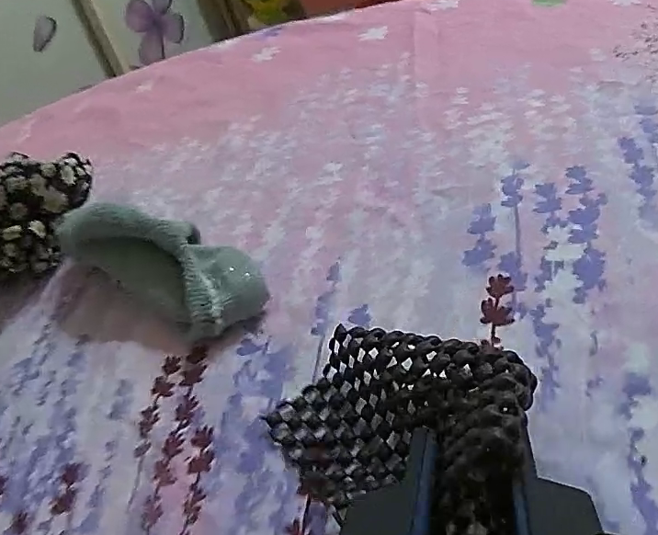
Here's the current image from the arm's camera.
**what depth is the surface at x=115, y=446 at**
The surface at x=115, y=446 sits about 6.9 in away.

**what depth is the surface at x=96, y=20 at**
The surface at x=96, y=20 sits about 57.5 in away.

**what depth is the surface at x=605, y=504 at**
The surface at x=605, y=504 sits about 4.4 in away.

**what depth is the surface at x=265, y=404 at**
The surface at x=265, y=404 sits about 6.5 in away.

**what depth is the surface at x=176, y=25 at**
The surface at x=176, y=25 sits about 74.2 in away.

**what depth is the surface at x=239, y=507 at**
The surface at x=239, y=507 sits about 5.7 in away.

